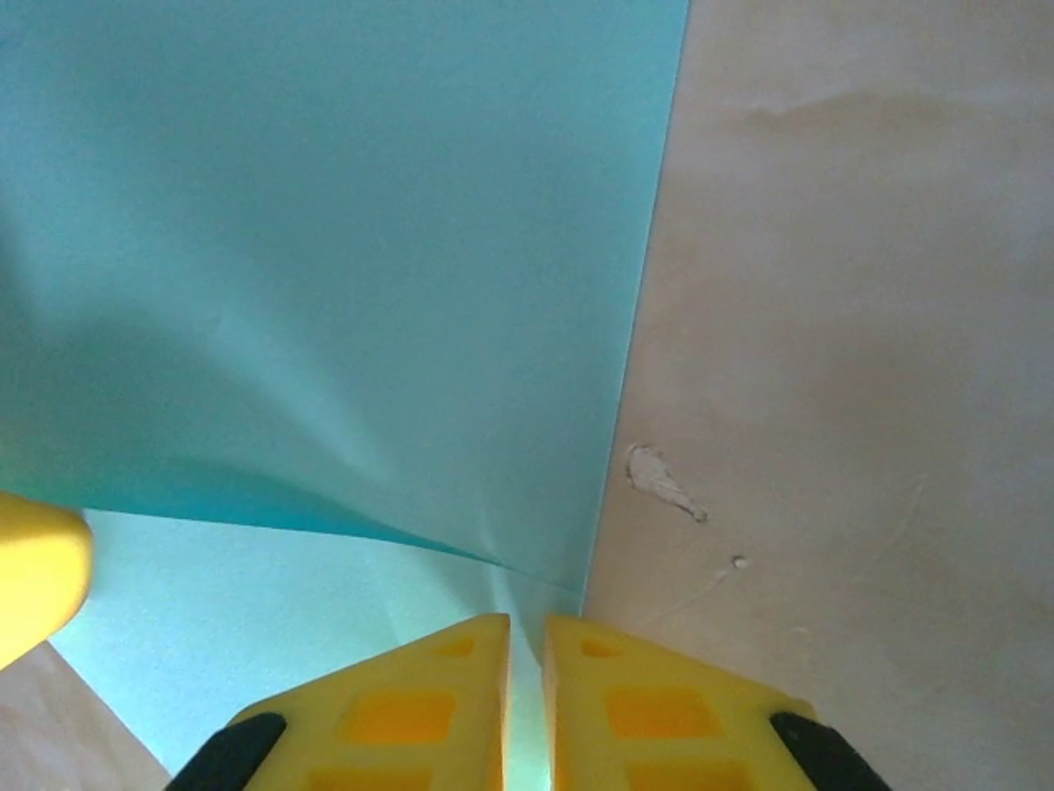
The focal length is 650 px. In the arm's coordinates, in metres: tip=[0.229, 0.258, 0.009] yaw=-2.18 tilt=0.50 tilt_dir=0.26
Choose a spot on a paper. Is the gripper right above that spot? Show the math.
Paper: at (323, 243)
Where the gripper would land: (535, 642)
Gap right in the image ~ -0.033 m
Gap up in the image ~ 0.058 m
Image right, in the arm's axes = (cos(yaw), sin(yaw)) = (cos(-2.18), sin(-2.18)) = (-0.572, -0.820)
Image up, in the arm's axes = (-sin(yaw), cos(yaw)) = (0.820, -0.572)
Move = gap right * image right + gap up * image up = -0.033 * (-0.572, -0.820) + 0.058 * (0.820, -0.572) = (0.066, -0.006) m
New position = tip + move = (0.229, 0.258) + (0.066, -0.006) = (0.295, 0.252) m
Length of the move = sqrt(0.066**2 + (-0.006)**2) = 0.066 m
Lined up (within 0.02 m)? 0.066 >= 0.02, so no
